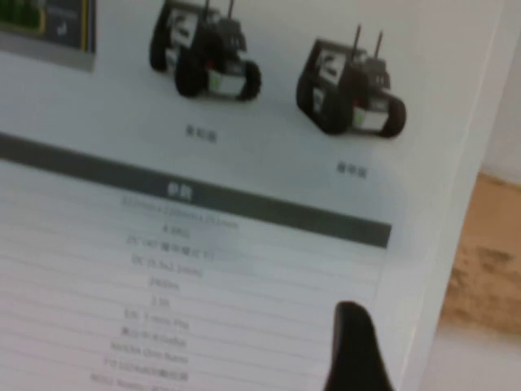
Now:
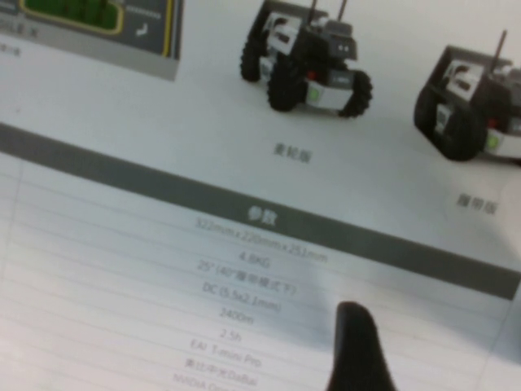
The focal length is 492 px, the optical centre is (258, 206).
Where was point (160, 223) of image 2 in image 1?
[90, 204]
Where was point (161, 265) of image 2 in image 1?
[93, 241]
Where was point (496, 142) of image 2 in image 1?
[361, 117]
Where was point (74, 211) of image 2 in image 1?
[12, 198]
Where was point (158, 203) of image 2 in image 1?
[87, 186]
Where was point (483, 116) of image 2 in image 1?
[351, 100]
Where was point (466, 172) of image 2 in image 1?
[342, 146]
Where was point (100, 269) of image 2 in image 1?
[38, 248]
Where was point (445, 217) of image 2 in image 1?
[329, 184]
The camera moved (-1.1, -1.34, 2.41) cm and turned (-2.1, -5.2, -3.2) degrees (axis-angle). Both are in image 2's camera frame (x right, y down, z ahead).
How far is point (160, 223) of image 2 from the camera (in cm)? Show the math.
Match in image 1: (90, 204)
Lens distortion: small
With the camera's turn undone = (90, 204) rotated by (2.1, 5.2, 3.2) degrees = (139, 178)
Disparity in y = 178 - 223 = -45 px
Pixels from centre = 178 - 206 = -28 px
Depth = (focal length * move down - pixels from centre * move ahead) / disparity = (492 * (-1.34) - (-28) * 2.41) / (-45) = (-659.28 - (-67.48)) / (-45) = -591.8 / (-45) = 13.2 cm
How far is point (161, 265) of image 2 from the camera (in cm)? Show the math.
Match in image 1: (93, 241)
Lens distortion: small
With the camera's turn undone = (93, 241) rotated by (2.1, 5.2, 3.2) degrees = (140, 214)
Disparity in y = 214 - 265 = -51 px
Pixels from centre = 214 - 206 = 8 px
Depth = (focal length * move down - pixels from centre * move ahead) / disparity = (492 * (-1.34) - 8 * 2.41) / (-51) = (-659.28 - 19.28) / (-51) = -678.56 / (-51) = 13.3 cm
